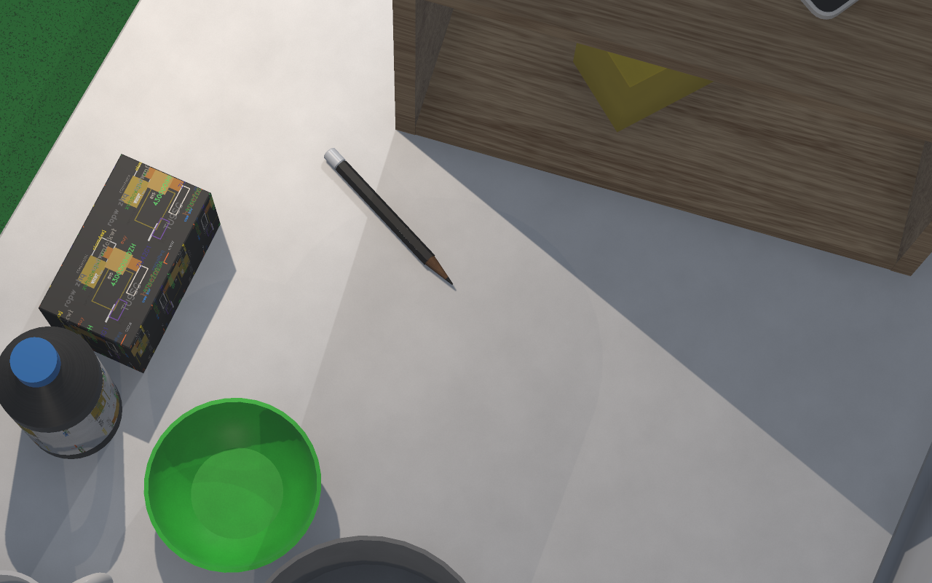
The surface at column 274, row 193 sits 1.38 m from the camera.
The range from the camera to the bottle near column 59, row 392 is 1.21 m.
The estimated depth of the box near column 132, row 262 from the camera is 1.29 m.
